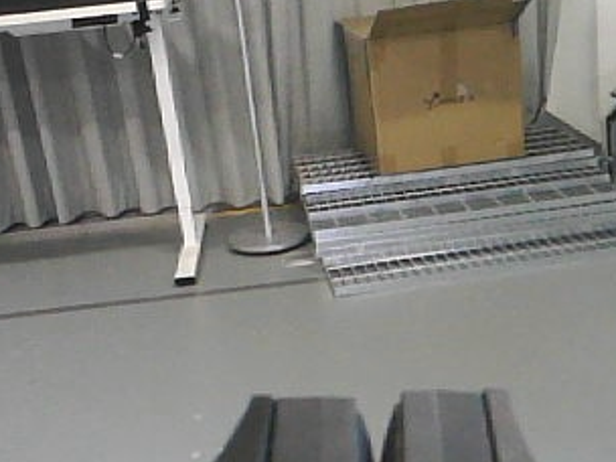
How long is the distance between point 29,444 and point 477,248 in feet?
4.596

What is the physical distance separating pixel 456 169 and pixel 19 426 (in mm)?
1553

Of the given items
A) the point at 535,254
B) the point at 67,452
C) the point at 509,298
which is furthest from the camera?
the point at 535,254

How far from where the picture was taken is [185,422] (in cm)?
220.6

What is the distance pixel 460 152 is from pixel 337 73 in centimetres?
74.8

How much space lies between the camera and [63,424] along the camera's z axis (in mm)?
2266

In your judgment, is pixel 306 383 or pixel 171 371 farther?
pixel 171 371

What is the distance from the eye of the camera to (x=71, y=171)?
3664 millimetres

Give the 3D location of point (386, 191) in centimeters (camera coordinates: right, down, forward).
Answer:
(24.7, -12.5, 314.6)

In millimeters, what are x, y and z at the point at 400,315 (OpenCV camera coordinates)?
(245, 222, 2639)

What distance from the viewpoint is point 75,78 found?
355.1 centimetres

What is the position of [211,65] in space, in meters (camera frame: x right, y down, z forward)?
(-0.339, -0.588, 3.581)

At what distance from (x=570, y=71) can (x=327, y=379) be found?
1940 millimetres

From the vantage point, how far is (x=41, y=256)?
3.442 meters

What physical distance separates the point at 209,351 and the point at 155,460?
507 millimetres

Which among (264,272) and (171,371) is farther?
(264,272)

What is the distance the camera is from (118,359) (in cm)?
256.5

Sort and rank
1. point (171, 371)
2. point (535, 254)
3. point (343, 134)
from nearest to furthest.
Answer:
1. point (171, 371)
2. point (535, 254)
3. point (343, 134)

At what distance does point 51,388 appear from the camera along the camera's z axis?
2451 millimetres

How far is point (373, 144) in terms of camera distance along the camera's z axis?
3200 mm

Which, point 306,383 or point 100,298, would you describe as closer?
point 306,383

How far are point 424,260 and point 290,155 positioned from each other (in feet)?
3.134

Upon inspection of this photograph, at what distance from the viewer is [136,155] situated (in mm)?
3636
